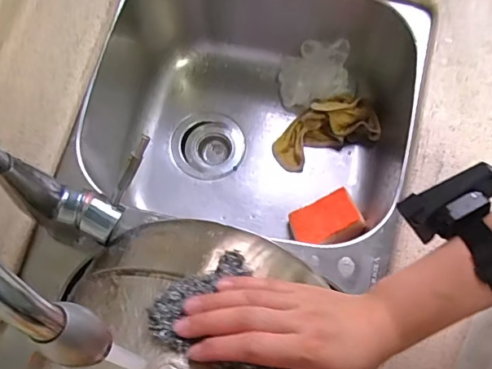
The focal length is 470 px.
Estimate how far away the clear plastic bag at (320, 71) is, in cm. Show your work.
Endpoints: (278, 89), (354, 89)
Physical size: about 11.3 cm
Size in the image = 354 - 278 = 76 px
Distance from the camera = focal length * physical size / size in the image = 470 * 11.3 / 76 = 69.9 cm
